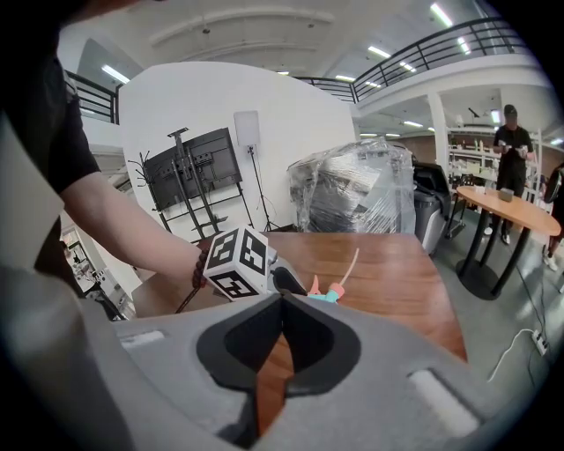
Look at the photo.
<question>How far is the spot at pixel <317, 150> beyond the spot at pixel <191, 175> as seen from the camera? (in metres) Reply in plain English.</question>
<answer>Estimated 0.51m.</answer>
<question>Guess how far the spot at pixel <272, 287> is from the lens. (in metres) Reply in plain English.</question>
<answer>Around 0.20m.</answer>
<question>For this image, is the camera closer to the spot at pixel <243, 216> or not, when compared with the spot at pixel <314, 167>?</question>
<answer>nope</answer>
<question>how far between the spot at pixel <295, 218> and the spot at pixel <243, 216>
(in metres) Reply in plain English.</question>
<answer>I'd say 0.69m.</answer>
<question>Please tell me the depth of the spot at pixel <376, 312> as seen from the camera. (in metres) Reply in plain English.</question>
<answer>It's about 0.19m away.</answer>
<question>Estimate how far from the lens the spot at pixel <295, 218> is. (in metres) Reply in plain English.</question>
<answer>It's 1.77m away.</answer>
<question>How far would I have to move to get from the spot at pixel <317, 150> to the spot at pixel <376, 312> in a straight line? (in metres) Reply in plain English.</question>
<answer>Looks like 2.04m.</answer>
